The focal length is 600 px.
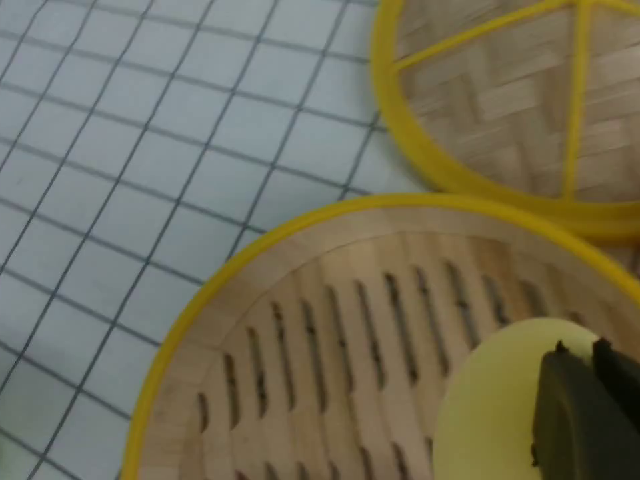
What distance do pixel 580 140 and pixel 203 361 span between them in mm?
200

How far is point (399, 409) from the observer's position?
0.25 metres

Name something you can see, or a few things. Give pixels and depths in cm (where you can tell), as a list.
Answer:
- yellow bun (485, 407)
- basket floor (331, 333): 27.7 cm

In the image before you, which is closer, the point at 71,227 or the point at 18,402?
the point at 18,402

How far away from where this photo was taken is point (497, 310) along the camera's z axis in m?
0.26

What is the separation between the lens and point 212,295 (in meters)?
0.26

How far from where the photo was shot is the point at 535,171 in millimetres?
277

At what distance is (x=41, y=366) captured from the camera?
35.7 cm

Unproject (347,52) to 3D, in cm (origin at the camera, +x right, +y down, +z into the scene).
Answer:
(1.6, -11.4, 36.9)

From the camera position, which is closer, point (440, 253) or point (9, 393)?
point (440, 253)

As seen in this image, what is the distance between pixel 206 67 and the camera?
40.2 centimetres

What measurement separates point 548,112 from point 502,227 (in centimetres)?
7.2

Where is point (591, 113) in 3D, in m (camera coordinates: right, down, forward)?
(0.123, -0.057, 0.271)

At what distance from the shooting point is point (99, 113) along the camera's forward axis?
418 mm

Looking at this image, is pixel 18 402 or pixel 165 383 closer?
pixel 165 383

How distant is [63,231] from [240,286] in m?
0.17

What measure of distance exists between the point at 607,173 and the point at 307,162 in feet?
0.52

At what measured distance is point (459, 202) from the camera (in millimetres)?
239
